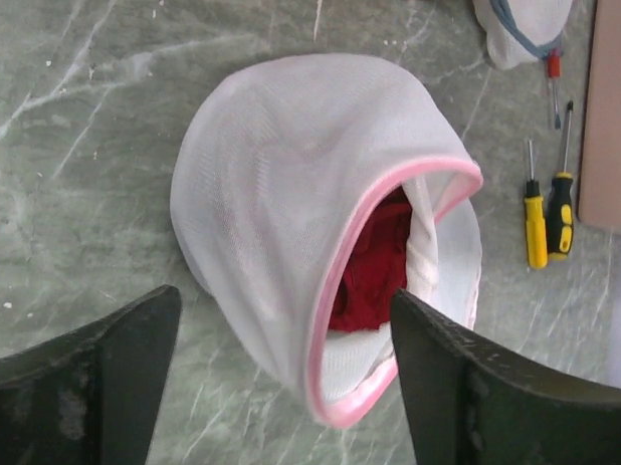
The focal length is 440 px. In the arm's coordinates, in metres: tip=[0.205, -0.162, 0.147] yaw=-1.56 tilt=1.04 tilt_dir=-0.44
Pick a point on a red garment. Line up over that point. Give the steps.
Red garment: pixel (375, 271)
Spot straight below the gripper: (154, 270)
Error right in the image: about 0.108 m
Error up in the image: about 0.001 m
Image right, in the arm's axes = (cos(yaw), sin(yaw)) = (cos(-1.56), sin(-1.56)) = (0.011, -1.000)
Image up, in the arm's axes = (-sin(yaw), cos(yaw)) = (1.000, 0.011)
Move = error right * image right + error up * image up = 0.108 * (0.011, -1.000) + 0.001 * (1.000, 0.011) = (0.002, -0.108) m
Goal = tip + move = (0.205, -0.162) + (0.002, -0.108) = (0.207, -0.270) m
Length of the move = sqrt(0.002^2 + (-0.108)^2) = 0.108 m
Lined up to begin with (within 0.02 m)? 0.108 >= 0.02, so no
